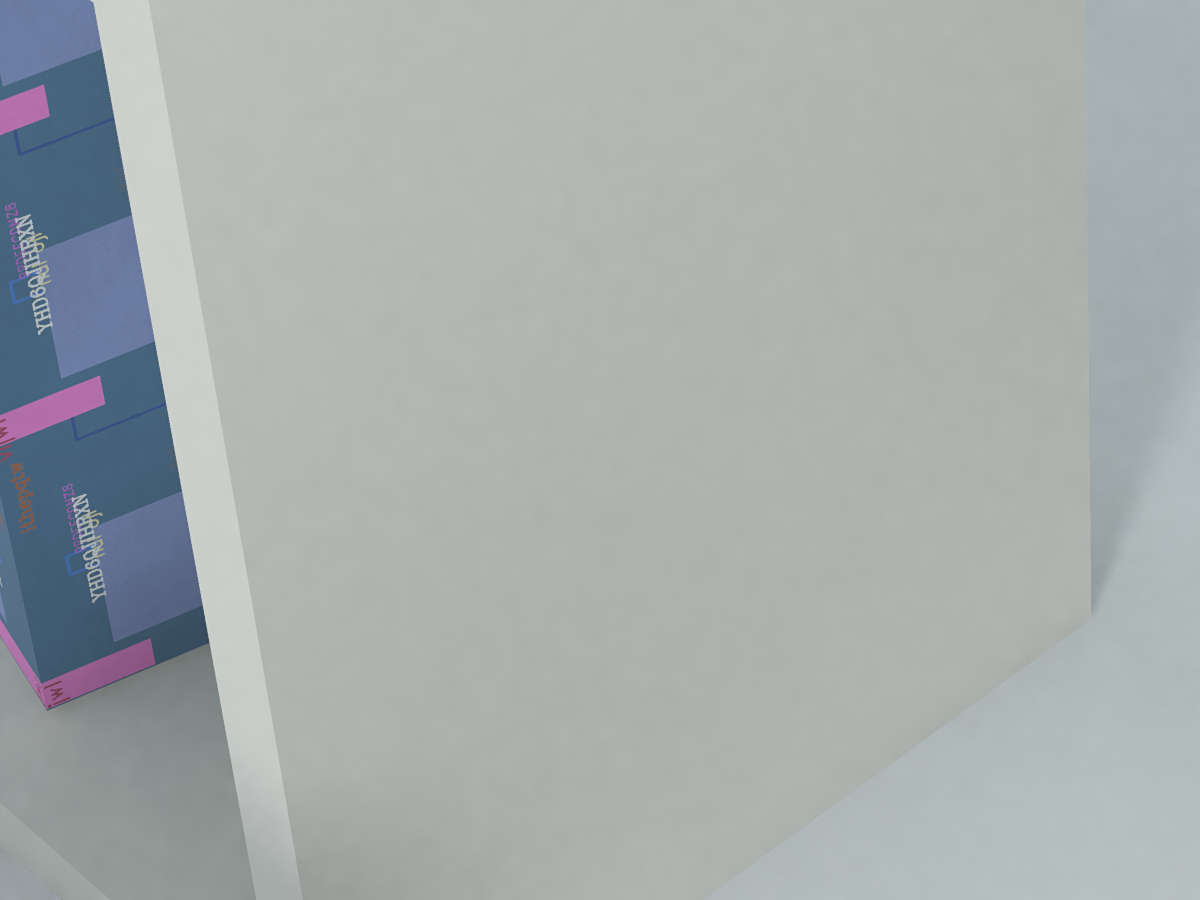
Q1. Camera-to-spot at (920, 551) range? (Unit: millimetres)
A1. The depth is 1000 millimeters.

Q2. Camera-to-spot at (340, 289) range? (Unit: millimetres)
A2. The depth is 840 millimeters.

Q3. Camera-to-spot at (697, 703) range? (Unit: millimetres)
A3. The depth is 973 millimeters.

Q4. Camera-to-spot at (1169, 798) range? (Unit: millimetres)
A4. The depth is 1019 millimeters.

Q5. Camera-to-spot at (255, 176) range? (Unit: millimetres)
A5. The depth is 811 millimeters.

Q6. Camera-to-spot at (117, 200) range? (Unit: millimetres)
A6. The depth is 963 millimeters.

Q7. So how far away from us is the spot at (633, 530) in this picture? (Unit: millimetres)
A7. The camera is 930 millimeters from the spot at (633, 530).

Q8. If you stretched a string from the spot at (255, 176) straight to the spot at (117, 200), how long would it be? (Unit: millimetres)
A8. Somewhere around 156 millimeters.

